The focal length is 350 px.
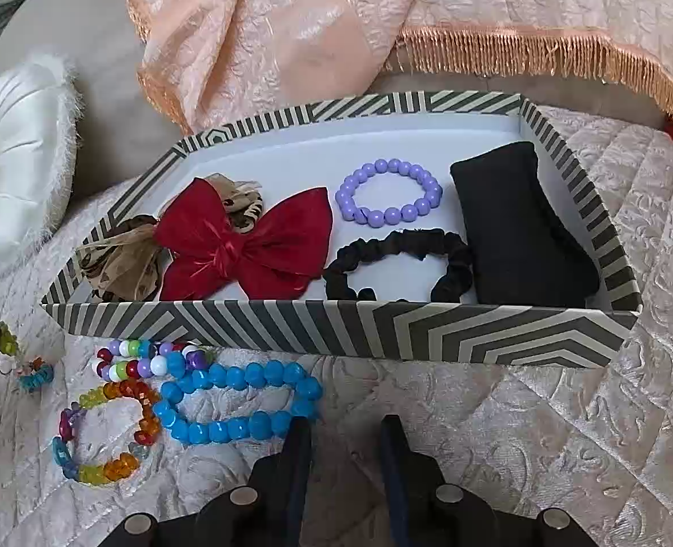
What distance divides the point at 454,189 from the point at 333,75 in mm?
219

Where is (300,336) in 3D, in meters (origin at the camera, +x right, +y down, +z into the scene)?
(-0.014, 0.024, 0.134)

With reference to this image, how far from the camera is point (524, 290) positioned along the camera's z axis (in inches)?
4.72

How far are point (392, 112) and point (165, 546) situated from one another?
1.020 ft

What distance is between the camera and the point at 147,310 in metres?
0.144

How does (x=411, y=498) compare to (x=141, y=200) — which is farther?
(x=141, y=200)

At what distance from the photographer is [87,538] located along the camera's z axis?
0.095 metres

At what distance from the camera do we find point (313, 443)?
11.7cm

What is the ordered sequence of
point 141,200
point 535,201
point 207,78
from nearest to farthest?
point 535,201 → point 141,200 → point 207,78

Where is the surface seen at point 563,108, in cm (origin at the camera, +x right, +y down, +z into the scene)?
(26.0, -21.0, 32.1)

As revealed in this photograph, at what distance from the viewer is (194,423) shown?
0.126 m

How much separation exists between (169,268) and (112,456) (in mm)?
109

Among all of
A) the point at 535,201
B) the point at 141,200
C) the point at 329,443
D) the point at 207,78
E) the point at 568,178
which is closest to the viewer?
the point at 329,443

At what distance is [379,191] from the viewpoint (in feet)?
0.725

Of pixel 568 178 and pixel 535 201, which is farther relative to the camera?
pixel 568 178

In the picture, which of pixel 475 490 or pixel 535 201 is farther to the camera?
pixel 535 201

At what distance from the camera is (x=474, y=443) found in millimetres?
103

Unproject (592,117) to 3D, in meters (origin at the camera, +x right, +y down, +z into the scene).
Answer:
(0.281, -0.193, 0.293)

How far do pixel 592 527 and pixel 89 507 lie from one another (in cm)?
20.9

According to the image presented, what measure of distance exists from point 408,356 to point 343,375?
27mm

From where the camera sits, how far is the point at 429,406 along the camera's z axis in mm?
117

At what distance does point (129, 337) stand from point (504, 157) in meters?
0.228

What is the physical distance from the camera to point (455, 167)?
0.180 m
